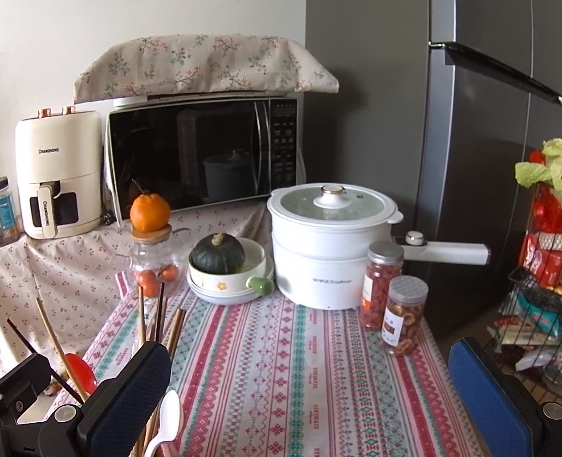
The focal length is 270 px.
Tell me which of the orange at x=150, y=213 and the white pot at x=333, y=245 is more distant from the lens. My answer is the orange.
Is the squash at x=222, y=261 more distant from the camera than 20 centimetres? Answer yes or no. Yes.
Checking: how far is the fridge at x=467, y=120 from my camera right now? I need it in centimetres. I'd say 62.8 centimetres.
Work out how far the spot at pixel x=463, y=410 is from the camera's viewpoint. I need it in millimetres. Close to 359 millimetres.
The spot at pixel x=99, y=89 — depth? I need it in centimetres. It's roughly 53.2 centimetres from the lens.
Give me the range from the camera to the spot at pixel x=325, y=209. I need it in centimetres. Its depth is about 58.8 centimetres.
